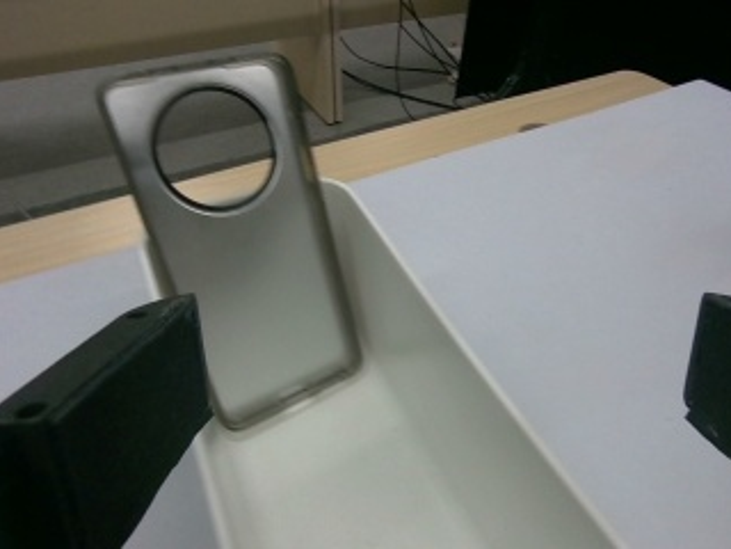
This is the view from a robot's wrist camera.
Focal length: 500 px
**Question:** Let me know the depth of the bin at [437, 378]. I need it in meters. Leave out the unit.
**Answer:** 0.201

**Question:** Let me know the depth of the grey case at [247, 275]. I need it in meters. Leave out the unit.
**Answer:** 0.233

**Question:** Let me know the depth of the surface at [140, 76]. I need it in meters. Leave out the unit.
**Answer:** 0.202

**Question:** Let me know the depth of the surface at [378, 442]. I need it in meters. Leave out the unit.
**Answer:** 0.248

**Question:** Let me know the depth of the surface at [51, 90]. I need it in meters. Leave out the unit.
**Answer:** 2.093

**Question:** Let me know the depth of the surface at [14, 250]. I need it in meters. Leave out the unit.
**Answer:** 0.392

